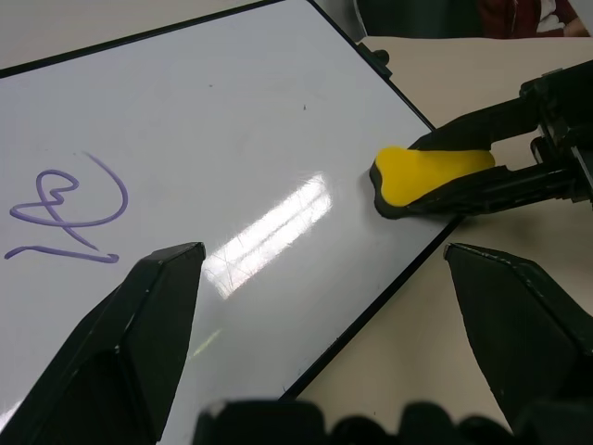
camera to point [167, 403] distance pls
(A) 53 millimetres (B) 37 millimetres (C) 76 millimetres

(C)

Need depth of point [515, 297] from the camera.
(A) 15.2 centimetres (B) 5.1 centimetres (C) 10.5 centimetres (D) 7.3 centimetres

(D)

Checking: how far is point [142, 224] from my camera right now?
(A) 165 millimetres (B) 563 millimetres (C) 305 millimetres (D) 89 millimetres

(A)

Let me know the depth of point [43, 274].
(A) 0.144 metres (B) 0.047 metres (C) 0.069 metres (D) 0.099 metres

(A)

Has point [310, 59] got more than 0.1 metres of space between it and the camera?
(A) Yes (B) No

(A)

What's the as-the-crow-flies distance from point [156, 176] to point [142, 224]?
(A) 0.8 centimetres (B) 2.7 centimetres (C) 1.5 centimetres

(B)

